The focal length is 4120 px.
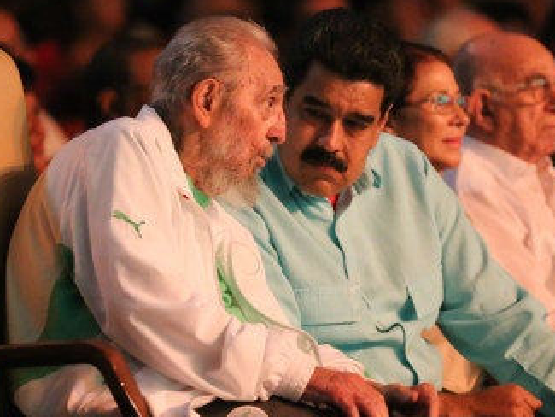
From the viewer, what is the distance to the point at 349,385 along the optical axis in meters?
7.78

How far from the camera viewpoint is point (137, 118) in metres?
8.05

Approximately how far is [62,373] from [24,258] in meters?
0.26

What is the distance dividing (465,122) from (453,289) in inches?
37.9

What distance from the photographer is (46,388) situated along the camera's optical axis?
7.84 m

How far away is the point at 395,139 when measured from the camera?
9.47m

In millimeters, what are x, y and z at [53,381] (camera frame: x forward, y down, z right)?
(7844, 330, -426)

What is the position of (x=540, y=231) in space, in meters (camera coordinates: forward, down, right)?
(10.55, 0.06, 0.67)

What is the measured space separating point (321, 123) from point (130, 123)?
1.00 meters

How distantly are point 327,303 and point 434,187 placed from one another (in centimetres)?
68

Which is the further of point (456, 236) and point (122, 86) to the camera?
point (122, 86)

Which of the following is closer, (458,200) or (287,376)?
(287,376)

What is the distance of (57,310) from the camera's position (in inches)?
311

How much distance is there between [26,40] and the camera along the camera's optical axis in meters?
16.1

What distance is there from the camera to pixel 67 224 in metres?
7.80

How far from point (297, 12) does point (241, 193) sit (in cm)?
834

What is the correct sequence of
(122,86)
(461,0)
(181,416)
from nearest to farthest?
(181,416) → (122,86) → (461,0)

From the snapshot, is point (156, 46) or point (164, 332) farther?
point (156, 46)

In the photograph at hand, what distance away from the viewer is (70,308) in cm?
792

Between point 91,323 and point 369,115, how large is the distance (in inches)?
44.4

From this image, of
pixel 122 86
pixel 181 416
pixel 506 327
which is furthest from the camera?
pixel 122 86

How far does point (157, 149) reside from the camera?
789 centimetres

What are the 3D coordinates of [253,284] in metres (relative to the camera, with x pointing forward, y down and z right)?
(8.09, 0.15, -0.05)
